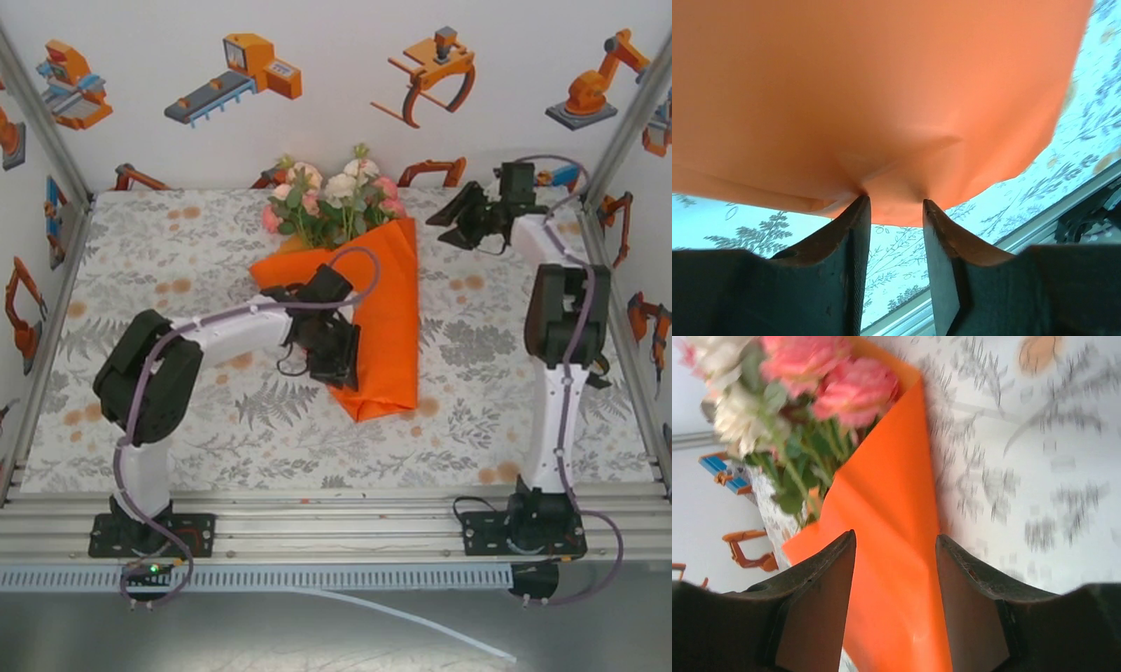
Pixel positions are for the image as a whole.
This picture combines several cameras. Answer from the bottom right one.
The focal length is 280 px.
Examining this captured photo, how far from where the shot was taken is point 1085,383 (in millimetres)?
124

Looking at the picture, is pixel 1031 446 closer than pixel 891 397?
Yes

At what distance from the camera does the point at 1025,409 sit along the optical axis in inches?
5.80

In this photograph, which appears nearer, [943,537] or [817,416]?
[943,537]

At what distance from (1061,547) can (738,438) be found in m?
0.278

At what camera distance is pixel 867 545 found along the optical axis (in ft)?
0.761

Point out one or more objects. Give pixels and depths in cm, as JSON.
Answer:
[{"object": "desk", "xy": [1036, 476], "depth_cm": 15.3}, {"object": "paper", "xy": [890, 518], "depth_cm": 20.4}]

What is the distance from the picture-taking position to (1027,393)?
0.473 ft

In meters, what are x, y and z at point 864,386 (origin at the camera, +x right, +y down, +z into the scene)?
(-0.023, -0.082, 0.193)

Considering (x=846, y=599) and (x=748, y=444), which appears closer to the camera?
(x=846, y=599)

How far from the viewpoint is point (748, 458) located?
353 millimetres

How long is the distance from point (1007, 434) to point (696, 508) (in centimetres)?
85.9

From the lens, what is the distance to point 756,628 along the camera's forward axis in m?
0.052

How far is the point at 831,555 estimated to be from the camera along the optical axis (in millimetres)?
107

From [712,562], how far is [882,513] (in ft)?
2.582

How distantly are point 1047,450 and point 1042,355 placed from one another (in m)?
0.047

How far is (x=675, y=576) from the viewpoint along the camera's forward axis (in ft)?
2.385

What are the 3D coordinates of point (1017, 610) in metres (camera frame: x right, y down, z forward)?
(0.021, 0.019, 0.048)
